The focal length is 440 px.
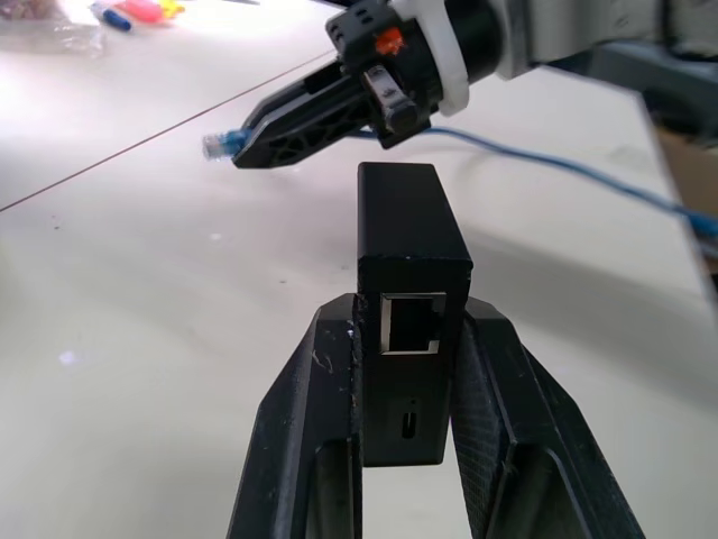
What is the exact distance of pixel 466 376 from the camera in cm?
7.9

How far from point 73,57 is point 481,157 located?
33.2 cm

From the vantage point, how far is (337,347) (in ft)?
0.241

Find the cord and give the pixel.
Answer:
(563, 165)

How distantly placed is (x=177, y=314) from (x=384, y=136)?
0.124 metres

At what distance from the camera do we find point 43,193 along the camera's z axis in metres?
0.253

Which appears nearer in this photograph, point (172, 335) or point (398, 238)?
point (398, 238)

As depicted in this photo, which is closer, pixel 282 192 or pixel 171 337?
pixel 171 337

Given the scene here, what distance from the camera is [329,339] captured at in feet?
0.248

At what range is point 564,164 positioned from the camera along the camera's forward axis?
0.373 meters

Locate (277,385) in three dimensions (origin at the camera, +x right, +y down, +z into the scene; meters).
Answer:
(-0.013, 0.018, 0.069)

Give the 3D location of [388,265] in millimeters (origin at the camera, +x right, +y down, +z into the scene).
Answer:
(5, -1, 79)

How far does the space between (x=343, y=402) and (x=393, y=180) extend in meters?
0.062

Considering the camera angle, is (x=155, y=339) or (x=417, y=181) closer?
(x=417, y=181)

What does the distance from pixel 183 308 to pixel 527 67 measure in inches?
7.45

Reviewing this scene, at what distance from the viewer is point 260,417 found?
0.210 ft

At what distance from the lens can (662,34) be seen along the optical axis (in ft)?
0.578

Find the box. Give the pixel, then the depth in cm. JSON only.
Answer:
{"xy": [412, 257], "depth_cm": 7.9}

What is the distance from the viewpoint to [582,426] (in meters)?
0.063
